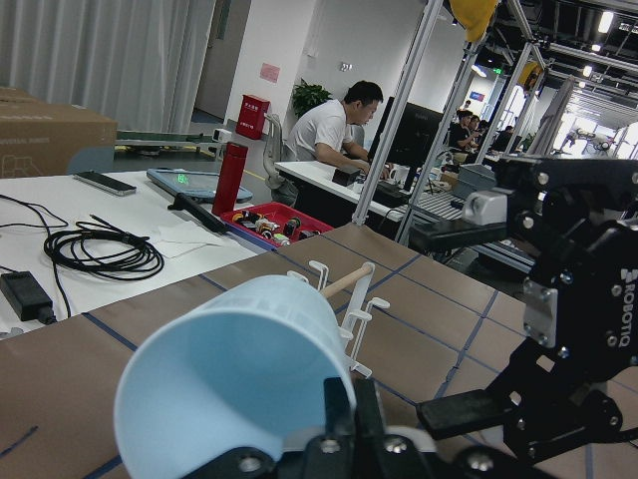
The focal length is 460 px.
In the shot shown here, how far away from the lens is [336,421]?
5.06 inches

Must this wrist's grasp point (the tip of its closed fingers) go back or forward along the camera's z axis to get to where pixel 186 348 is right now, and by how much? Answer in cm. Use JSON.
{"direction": "forward", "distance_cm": 3.6}

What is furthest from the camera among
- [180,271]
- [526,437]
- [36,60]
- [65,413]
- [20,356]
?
[36,60]

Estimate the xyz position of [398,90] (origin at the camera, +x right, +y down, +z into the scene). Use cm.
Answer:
(21.7, -42.8, 131.0)

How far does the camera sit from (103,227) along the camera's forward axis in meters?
1.090

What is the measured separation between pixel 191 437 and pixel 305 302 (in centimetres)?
7.2

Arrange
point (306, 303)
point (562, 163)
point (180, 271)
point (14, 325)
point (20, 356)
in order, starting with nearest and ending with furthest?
point (306, 303)
point (562, 163)
point (20, 356)
point (14, 325)
point (180, 271)

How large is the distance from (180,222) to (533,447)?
45.36 inches

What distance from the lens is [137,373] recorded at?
0.560ft

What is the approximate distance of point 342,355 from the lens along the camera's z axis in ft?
0.545

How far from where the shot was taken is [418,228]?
0.199 m

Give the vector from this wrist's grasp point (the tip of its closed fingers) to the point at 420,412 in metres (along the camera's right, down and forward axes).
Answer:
(0.037, 0.029, 0.073)

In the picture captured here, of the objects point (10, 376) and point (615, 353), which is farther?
point (10, 376)

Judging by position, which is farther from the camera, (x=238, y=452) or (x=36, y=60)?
(x=36, y=60)

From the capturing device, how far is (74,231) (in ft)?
3.415

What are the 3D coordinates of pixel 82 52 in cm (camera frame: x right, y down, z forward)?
(-184.1, -145.5, 354.9)

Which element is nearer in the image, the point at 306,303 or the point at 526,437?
the point at 306,303

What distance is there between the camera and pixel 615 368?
0.231 m

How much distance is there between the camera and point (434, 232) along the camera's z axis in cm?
19.8

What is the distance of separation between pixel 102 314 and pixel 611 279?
2.173 ft

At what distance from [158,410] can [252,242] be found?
108.4cm

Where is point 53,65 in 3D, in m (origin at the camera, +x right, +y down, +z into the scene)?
(-1.983, -1.302, 3.408)

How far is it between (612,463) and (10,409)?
2.780 ft

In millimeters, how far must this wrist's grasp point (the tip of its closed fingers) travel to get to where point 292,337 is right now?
62

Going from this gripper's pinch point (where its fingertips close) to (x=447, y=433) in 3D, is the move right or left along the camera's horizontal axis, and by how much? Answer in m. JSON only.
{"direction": "right", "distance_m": 0.048}

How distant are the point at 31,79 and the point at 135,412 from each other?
392.9 cm

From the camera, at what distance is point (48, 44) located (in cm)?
331.6
